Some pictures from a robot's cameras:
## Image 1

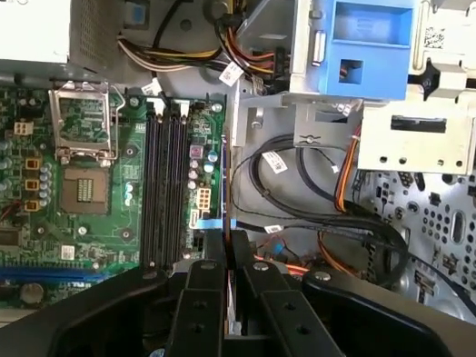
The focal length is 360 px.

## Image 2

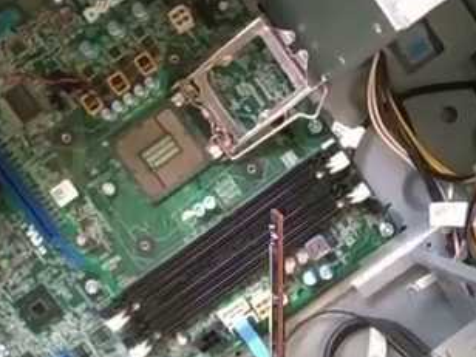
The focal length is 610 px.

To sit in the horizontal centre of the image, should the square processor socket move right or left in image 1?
Right.
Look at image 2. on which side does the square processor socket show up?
Left.
